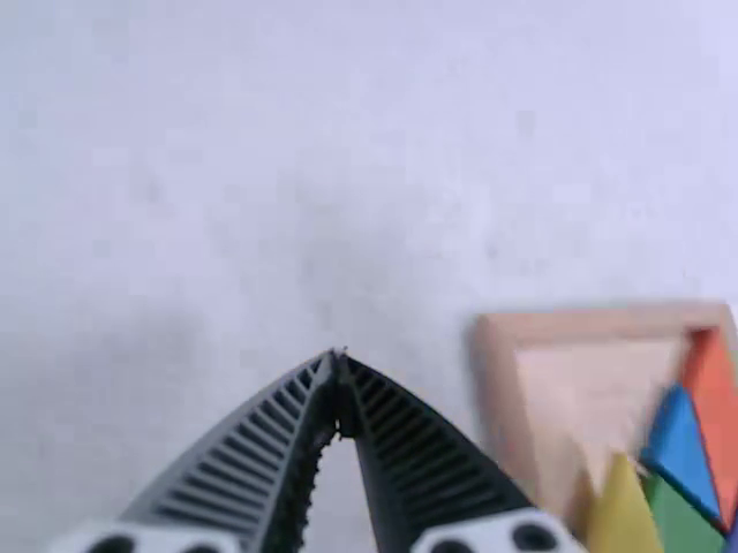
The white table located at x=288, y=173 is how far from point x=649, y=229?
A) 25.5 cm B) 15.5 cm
B)
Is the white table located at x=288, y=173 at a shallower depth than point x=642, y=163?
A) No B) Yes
B)
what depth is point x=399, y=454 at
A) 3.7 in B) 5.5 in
A)
